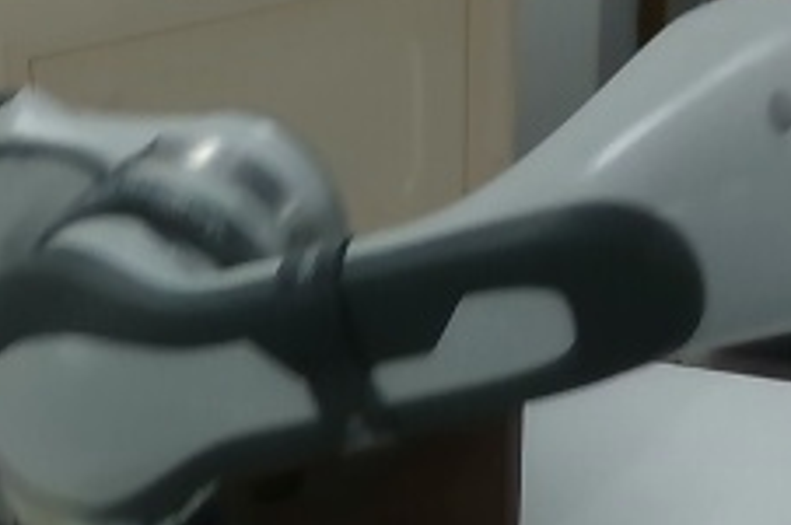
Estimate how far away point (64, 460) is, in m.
0.729
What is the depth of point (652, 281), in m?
0.641
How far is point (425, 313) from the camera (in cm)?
66.5
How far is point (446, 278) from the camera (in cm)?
65.7
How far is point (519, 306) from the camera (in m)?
0.654
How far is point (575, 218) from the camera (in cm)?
64.1
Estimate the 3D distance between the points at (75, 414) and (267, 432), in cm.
6.5
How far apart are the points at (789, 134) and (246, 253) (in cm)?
19.9
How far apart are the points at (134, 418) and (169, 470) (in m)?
0.025
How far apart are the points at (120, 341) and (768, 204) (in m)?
0.208
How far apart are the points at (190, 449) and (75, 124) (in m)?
0.165
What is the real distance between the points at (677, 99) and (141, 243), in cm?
18.7
